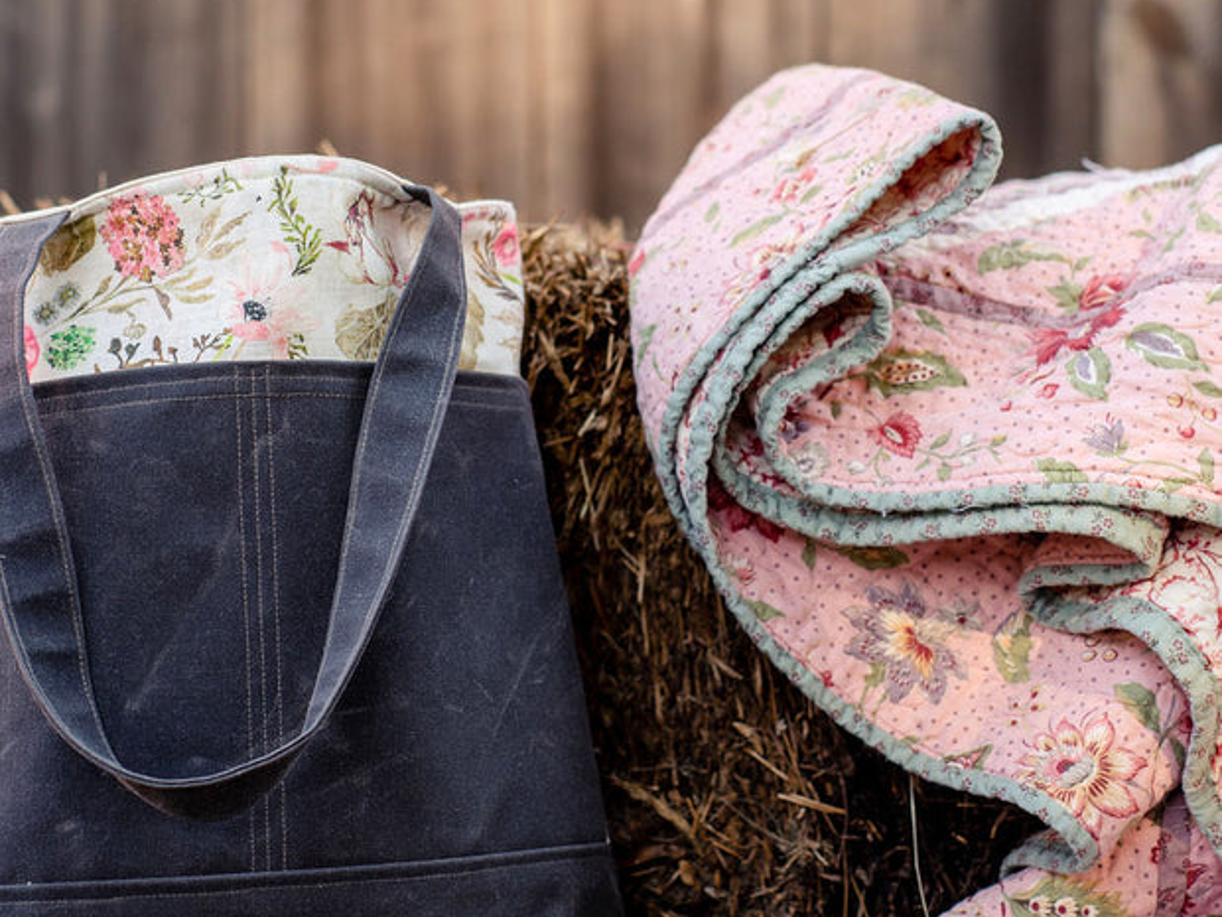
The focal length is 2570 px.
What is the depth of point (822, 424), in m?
1.232
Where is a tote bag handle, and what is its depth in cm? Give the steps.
Pixel: (48, 537)
Edge pixels: (0, 602), (456, 371)
Span in pixels = √((456 - 0)² + (602 - 371)²) = 511 px
Actual span ≈ 23.0 cm
Distance from the camera = focal length · actual span / span in pixels = 2570 · 23.0 / 511 = 115.7 cm
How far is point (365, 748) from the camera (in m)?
1.174
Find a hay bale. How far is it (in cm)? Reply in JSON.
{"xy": [714, 714], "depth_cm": 130.7}
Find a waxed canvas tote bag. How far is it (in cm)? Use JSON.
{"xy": [213, 647], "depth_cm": 116.9}
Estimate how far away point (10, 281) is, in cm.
116.8
